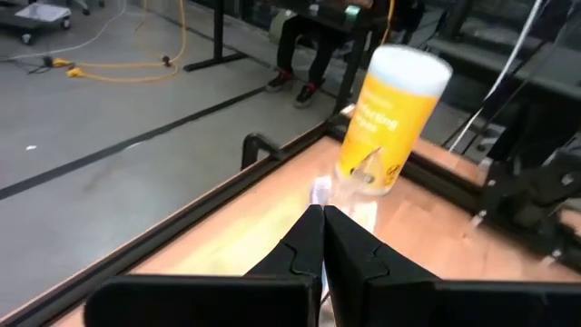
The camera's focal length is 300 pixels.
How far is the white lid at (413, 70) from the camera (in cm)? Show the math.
True span ≈ 10.1 cm
Endpoints: (372, 57), (446, 81)
Span in pixels = √((446 − 372)² + (81 − 57)²) = 78 px
Distance = focal length × true span ÷ span in pixels = 300 × 10.1 ÷ 78 = 38.8 cm
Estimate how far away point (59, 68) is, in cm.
221.0
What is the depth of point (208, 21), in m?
3.676
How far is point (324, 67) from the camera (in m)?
2.310
